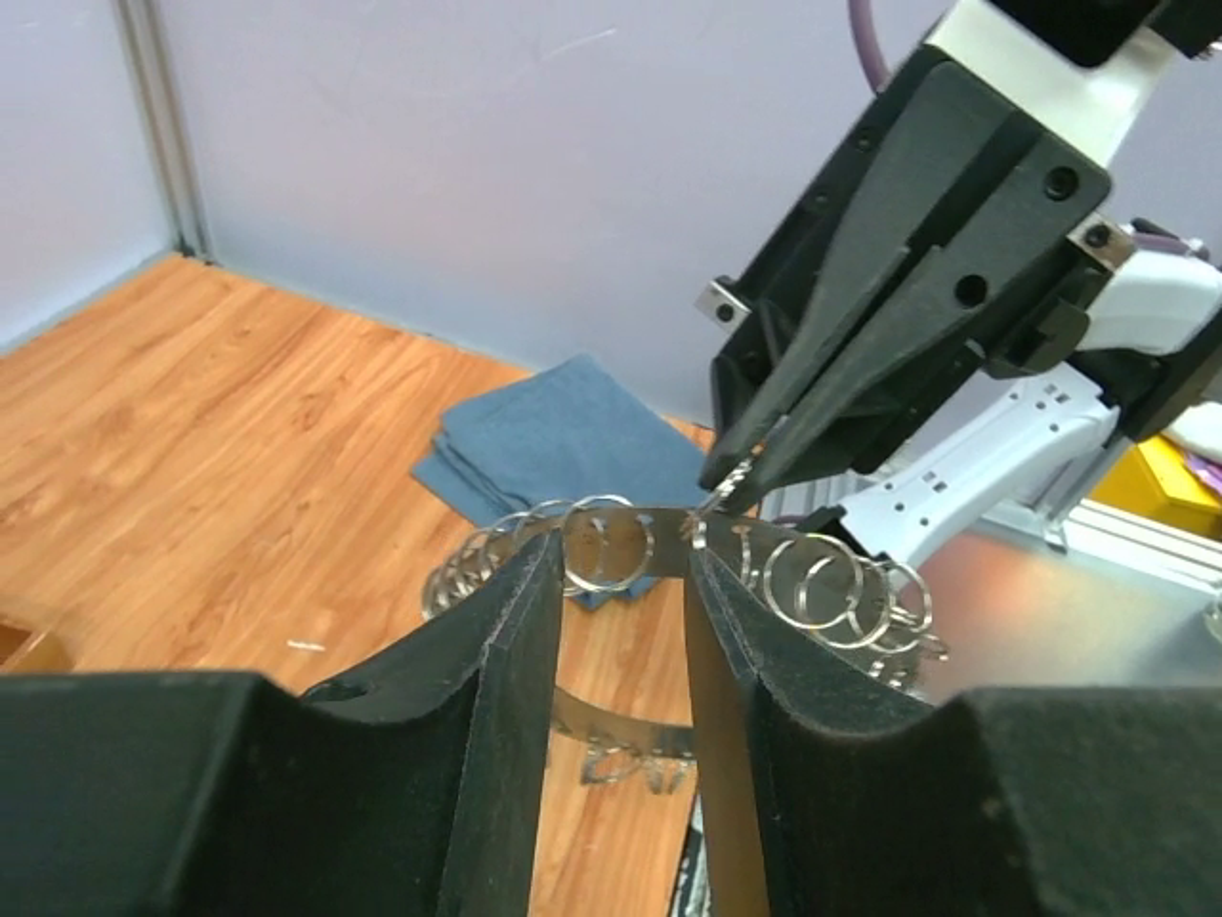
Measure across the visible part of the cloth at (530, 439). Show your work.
Actual span ~ 23.0 cm
Edges: (434, 448), (672, 428)
Apparent span = sqrt((672 - 434)**2 + (448 - 428)**2) = 239 px
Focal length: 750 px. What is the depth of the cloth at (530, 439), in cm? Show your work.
Depth = focal length * actual span / apparent span = 750 * 23.0 / 239 = 72.2 cm
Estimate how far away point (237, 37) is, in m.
0.718
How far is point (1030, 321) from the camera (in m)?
0.209
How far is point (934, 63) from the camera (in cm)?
18.6
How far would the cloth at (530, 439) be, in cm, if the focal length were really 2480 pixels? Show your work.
Depth = focal length * actual span / apparent span = 2480 * 23.0 / 239 = 238.7 cm
